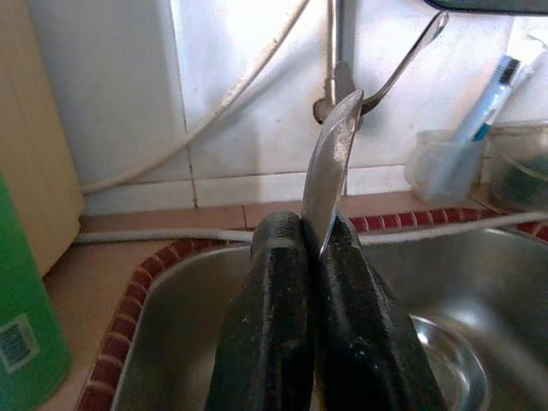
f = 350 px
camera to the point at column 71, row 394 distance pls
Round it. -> 19 cm
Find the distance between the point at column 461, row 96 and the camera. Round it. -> 41 cm
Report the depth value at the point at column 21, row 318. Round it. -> 17 cm
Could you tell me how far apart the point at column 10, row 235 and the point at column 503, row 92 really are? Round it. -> 41 cm
